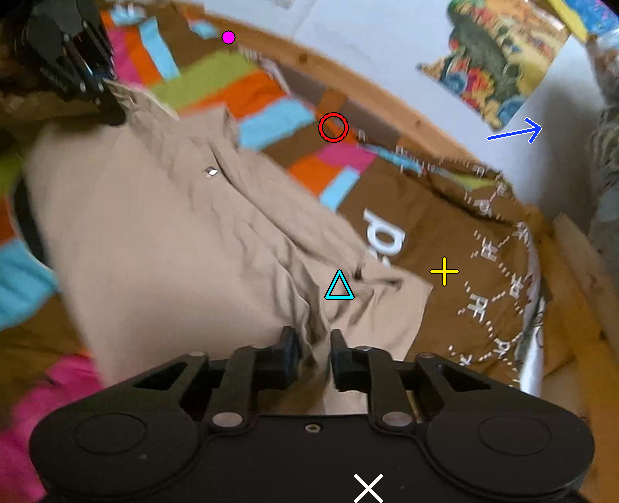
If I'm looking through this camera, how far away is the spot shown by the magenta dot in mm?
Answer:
500 mm
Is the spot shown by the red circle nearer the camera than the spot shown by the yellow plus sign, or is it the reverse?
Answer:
The spot shown by the yellow plus sign
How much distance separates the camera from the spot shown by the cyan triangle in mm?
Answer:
266 mm
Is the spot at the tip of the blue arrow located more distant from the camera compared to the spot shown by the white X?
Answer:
Yes
